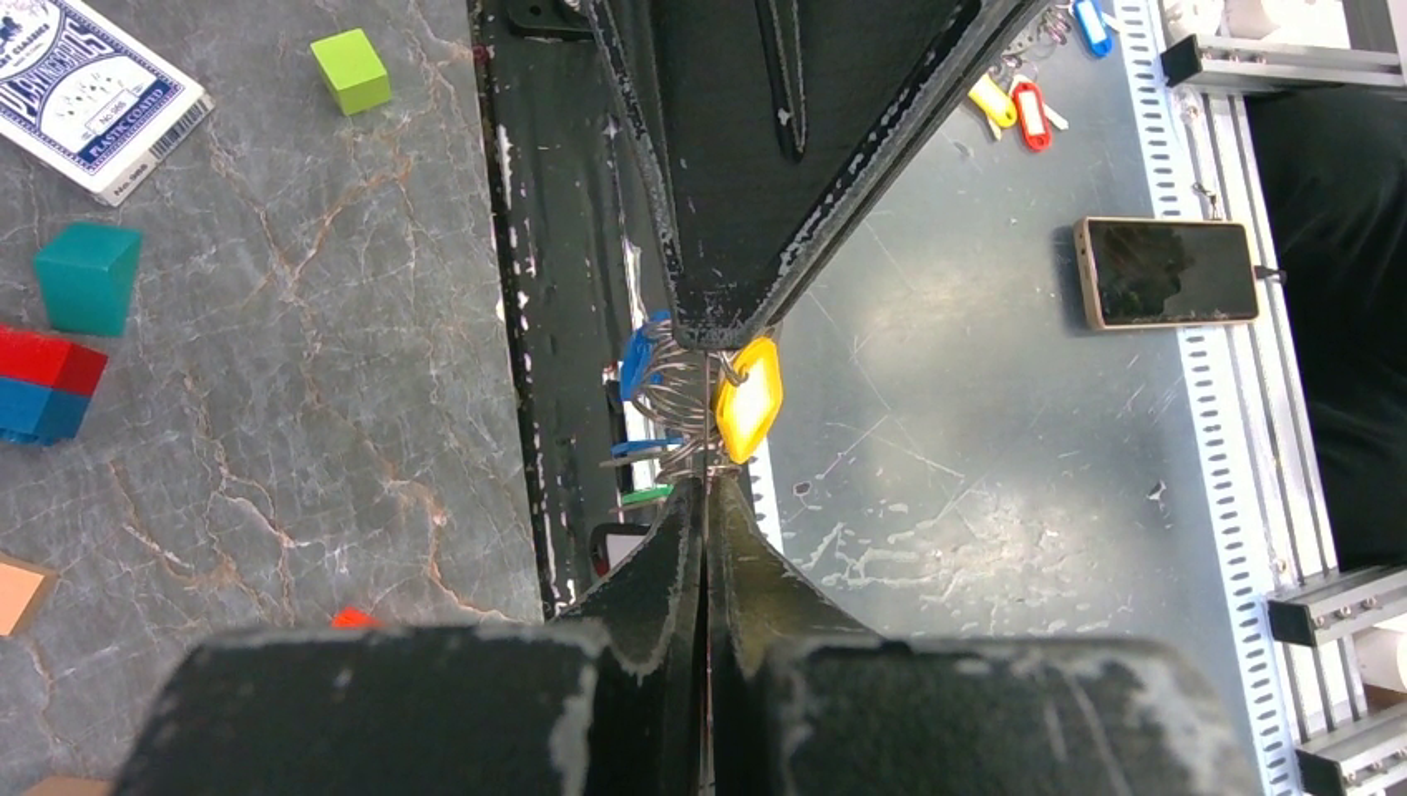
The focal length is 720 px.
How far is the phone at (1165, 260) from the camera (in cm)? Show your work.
True size ≈ 7.7 cm
Endpoints: (1164, 220), (1169, 325)
Apparent size = √((1169 - 1164)² + (325 - 220)²) = 105 px
Distance = focal length × true size / apparent size = 720 × 7.7 / 105 = 52.8 cm
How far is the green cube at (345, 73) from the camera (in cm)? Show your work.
True size ≈ 2.7 cm
Endpoints: (326, 82), (379, 59)
Apparent size = √((379 - 326)² + (82 - 59)²) = 58 px
Distance = focal length × true size / apparent size = 720 × 2.7 / 58 = 33.5 cm
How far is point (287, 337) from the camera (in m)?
0.33
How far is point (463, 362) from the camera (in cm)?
35.8
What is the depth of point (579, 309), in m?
0.38
